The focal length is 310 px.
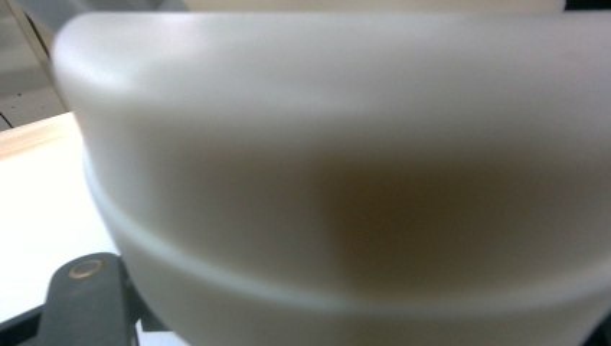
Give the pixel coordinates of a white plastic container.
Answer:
(346, 179)

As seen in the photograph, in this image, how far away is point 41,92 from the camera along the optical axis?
106.9cm

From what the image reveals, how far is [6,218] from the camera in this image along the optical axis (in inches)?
6.62

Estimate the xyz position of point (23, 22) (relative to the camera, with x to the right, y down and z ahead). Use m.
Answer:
(-0.876, -0.469, 0.968)

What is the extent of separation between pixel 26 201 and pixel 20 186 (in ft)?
0.057

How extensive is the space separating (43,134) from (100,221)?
0.176 meters

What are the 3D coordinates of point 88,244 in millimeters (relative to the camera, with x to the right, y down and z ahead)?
(-108, 35, 154)

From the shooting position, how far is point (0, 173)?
198 millimetres

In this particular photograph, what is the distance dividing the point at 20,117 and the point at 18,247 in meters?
1.239

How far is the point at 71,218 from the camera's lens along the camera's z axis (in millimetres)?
168

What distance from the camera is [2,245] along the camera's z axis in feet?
0.505

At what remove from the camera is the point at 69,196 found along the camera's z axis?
0.181 metres

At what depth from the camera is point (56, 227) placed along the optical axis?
0.163 meters

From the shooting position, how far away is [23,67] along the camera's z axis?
1.009 meters

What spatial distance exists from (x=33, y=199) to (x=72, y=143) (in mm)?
61
